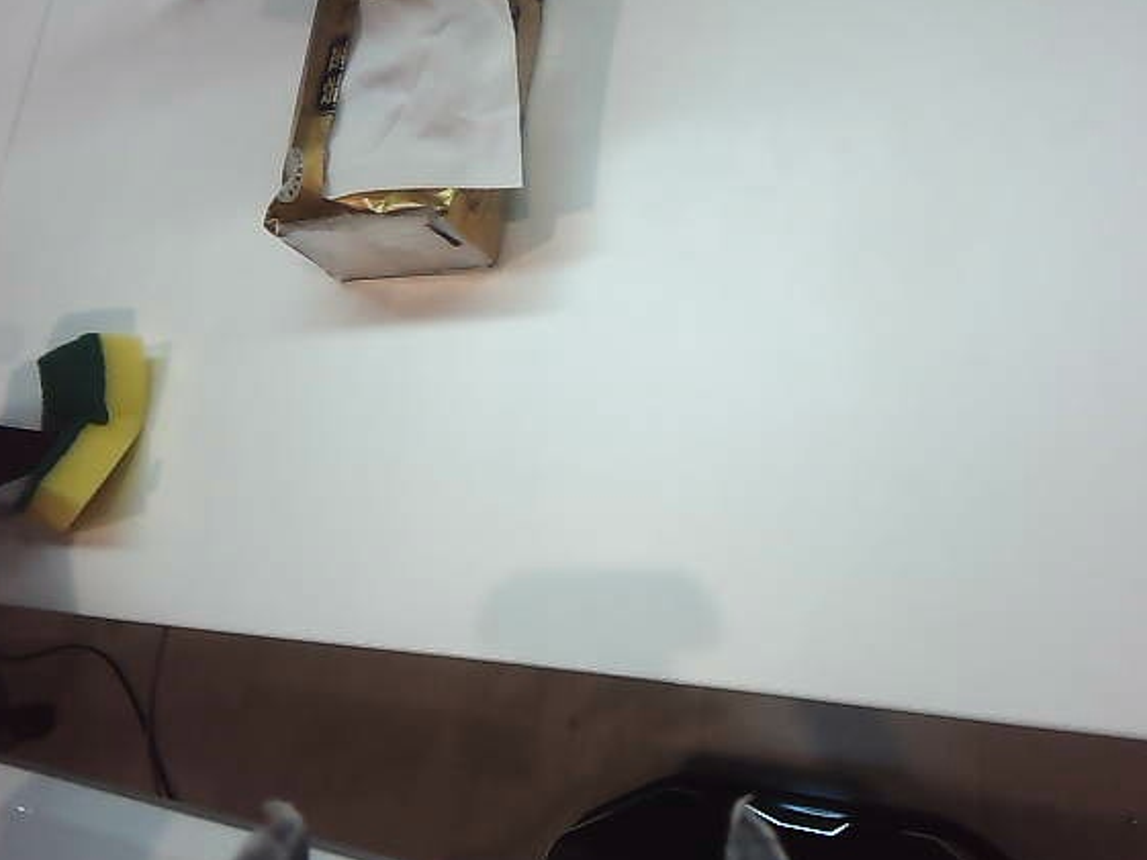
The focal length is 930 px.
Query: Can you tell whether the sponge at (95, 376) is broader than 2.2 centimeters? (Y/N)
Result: Y
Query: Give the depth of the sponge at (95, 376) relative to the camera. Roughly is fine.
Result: 51 centimeters
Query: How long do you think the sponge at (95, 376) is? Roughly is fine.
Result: 10 centimeters
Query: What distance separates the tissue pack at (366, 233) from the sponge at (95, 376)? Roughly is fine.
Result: 21 centimeters
